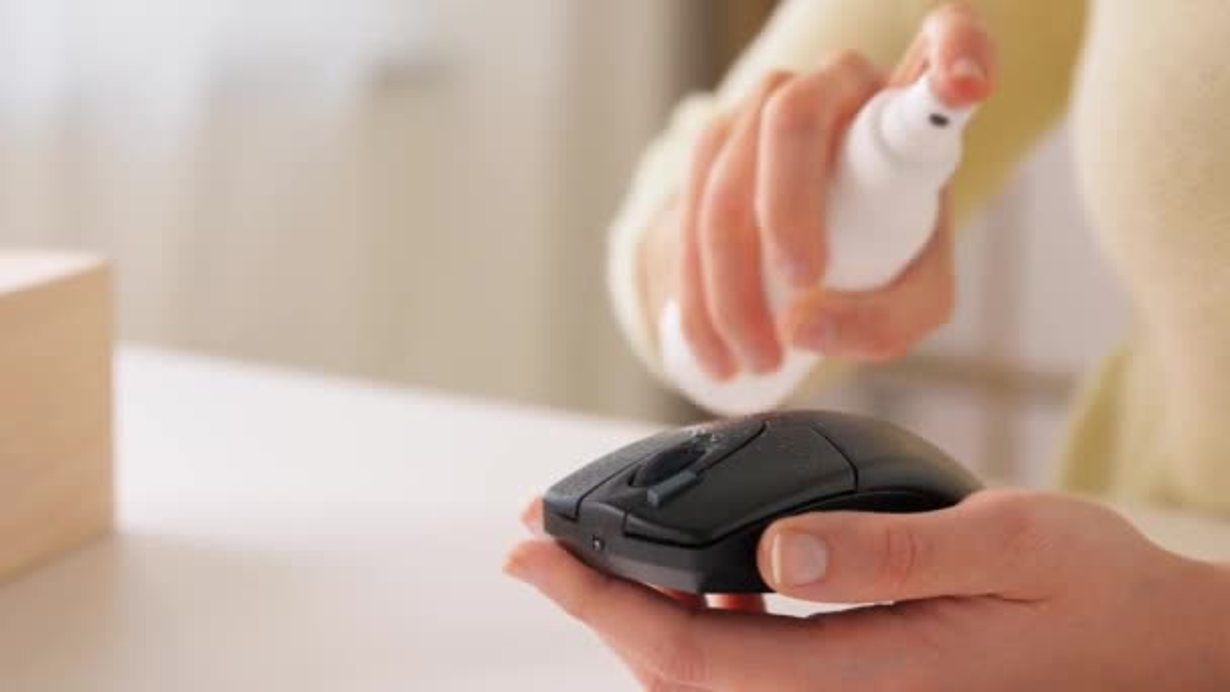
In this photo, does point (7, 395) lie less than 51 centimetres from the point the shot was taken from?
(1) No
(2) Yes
1
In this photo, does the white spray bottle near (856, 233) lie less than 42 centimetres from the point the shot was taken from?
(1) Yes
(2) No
2
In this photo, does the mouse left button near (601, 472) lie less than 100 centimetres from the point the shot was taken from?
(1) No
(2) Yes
2
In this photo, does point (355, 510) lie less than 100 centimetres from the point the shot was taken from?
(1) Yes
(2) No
1
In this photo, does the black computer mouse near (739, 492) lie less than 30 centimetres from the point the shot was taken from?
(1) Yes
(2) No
2
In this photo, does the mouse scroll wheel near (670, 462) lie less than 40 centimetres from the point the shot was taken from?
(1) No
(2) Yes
1
